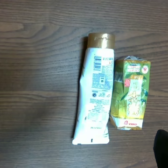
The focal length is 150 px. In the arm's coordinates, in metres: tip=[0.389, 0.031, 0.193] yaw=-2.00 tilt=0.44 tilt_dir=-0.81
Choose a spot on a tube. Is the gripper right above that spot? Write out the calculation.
Tube: at (96, 88)
Going straight down, the gripper lands at: (54, 96)
Error right in the picture ≈ 0.074 m
Error up in the picture ≈ 0.017 m
Picture right, in the arm's axes = (cos(yaw), sin(yaw)) = (cos(-2.00), sin(-2.00)) = (-0.416, -0.909)
Picture up, in the arm's axes = (-sin(yaw), cos(yaw)) = (0.909, -0.416)
Move = error right × picture right + error up × picture up = 0.074 × (-0.416, -0.909) + 0.017 × (0.909, -0.416) = (-0.015, -0.074) m
Goal = tip + move = (0.389, 0.031) + (-0.015, -0.074) = (0.374, -0.043) m
Length of the move = √((-0.015)² + (-0.074)²) = 0.076 m
Lined up (within 0.02 m)? 0.076 ≥ 0.02, so no
